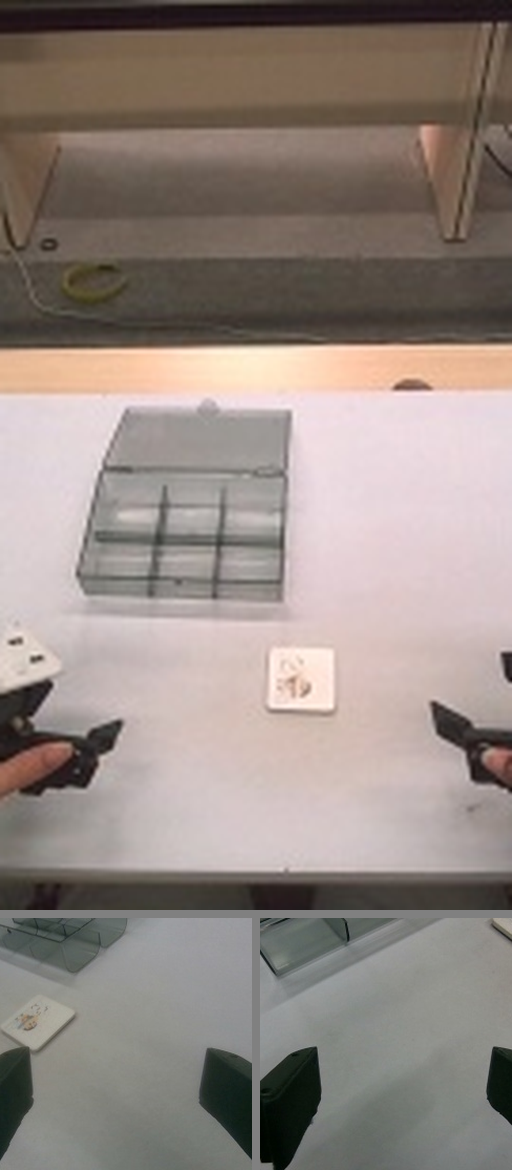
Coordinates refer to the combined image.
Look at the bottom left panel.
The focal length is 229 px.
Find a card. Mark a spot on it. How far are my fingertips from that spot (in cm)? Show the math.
Where the fingertips would meet: at (113, 1057), depth ~ 11.2 cm
Card: at (37, 1022), depth ~ 22.8 cm
Forward = object depth - fingertip depth = 22.8 - 11.2 = 11.6 cm
Right of the fingertips ~ -6.7 cm
Down from the fingertips ~ -2.8 cm
Distance = sqrt(forward**2 + right**2 + down**2) = sqrt(11.6**2 + (-6.7)**2 + (-2.8)**2) = 13.7 cm
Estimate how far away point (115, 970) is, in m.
0.27
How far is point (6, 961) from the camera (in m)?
0.32
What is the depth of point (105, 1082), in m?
0.18
